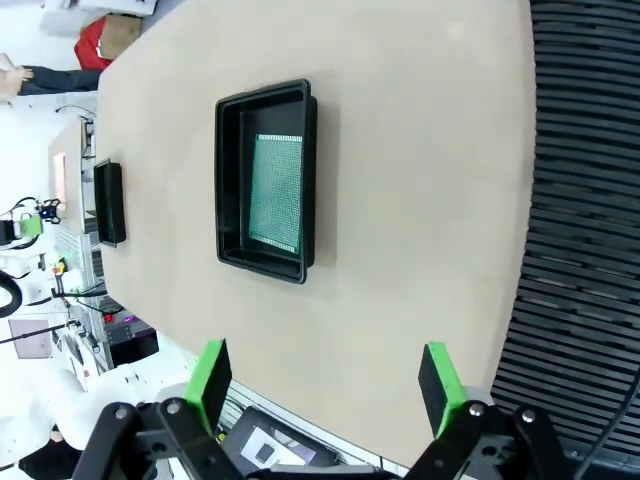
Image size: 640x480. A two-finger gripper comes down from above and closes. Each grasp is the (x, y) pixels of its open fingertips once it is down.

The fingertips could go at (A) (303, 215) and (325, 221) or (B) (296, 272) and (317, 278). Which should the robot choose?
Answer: A

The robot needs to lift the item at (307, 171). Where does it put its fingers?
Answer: [[263, 81], [265, 120]]

